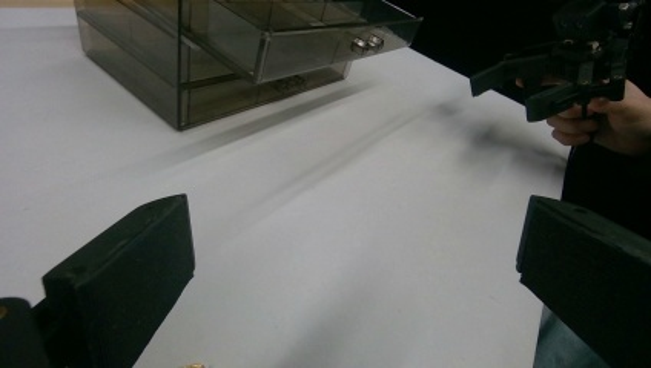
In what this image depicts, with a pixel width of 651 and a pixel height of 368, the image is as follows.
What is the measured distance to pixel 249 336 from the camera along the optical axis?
0.508 feet

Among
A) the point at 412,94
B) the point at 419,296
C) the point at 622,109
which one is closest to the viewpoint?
the point at 419,296

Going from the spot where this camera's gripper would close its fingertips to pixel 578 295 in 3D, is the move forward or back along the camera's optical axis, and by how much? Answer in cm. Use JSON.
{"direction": "back", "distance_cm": 4.2}

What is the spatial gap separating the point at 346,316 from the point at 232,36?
6.55 inches

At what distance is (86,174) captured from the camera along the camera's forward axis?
0.641 feet

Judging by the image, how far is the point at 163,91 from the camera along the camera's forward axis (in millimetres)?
234

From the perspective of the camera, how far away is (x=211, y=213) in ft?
0.657

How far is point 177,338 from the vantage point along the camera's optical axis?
0.476ft

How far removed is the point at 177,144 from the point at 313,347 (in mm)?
165

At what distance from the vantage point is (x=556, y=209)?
0.252 feet

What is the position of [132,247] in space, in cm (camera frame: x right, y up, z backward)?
(-3.7, -1.3, -6.4)

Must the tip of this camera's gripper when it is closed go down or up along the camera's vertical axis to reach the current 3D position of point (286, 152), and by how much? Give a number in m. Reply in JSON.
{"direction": "up", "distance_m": 0.032}

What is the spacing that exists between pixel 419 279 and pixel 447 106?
307 millimetres

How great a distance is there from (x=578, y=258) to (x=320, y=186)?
18.8 centimetres

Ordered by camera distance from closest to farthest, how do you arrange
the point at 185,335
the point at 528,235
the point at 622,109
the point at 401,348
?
1. the point at 528,235
2. the point at 185,335
3. the point at 401,348
4. the point at 622,109

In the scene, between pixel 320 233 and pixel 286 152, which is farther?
pixel 286 152

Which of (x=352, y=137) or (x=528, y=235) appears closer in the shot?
(x=528, y=235)

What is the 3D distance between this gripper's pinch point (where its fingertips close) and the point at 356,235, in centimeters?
11.5

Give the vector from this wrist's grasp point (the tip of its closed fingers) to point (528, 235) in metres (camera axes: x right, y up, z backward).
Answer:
(0.040, -0.006, 0.030)

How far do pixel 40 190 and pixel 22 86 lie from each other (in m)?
0.109

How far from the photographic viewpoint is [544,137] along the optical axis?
47.6 cm

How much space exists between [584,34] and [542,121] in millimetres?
237

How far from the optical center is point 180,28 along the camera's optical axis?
0.647 ft

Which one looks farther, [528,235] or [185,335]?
[185,335]

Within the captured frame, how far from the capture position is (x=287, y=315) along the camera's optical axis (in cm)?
16.8

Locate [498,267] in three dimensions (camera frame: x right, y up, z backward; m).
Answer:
(0.127, -0.062, -0.242)

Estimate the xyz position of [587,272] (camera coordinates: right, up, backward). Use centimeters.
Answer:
(5.5, -1.9, -6.9)
